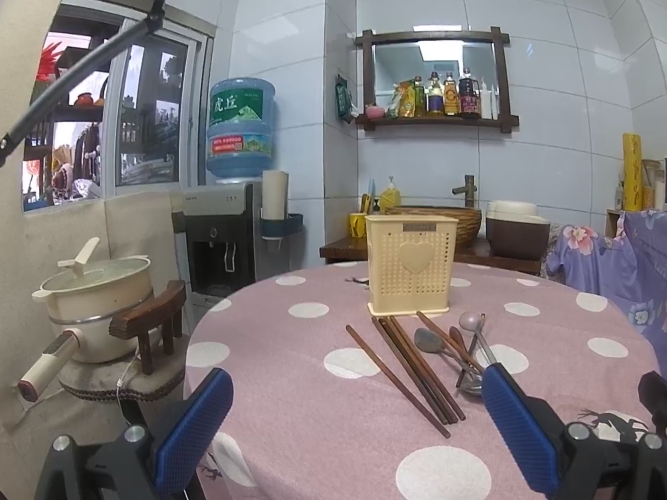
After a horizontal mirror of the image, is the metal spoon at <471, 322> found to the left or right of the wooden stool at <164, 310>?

left

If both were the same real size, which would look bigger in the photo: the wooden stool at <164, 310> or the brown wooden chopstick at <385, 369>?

the brown wooden chopstick

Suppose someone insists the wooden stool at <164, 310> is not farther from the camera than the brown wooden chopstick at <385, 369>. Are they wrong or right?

wrong

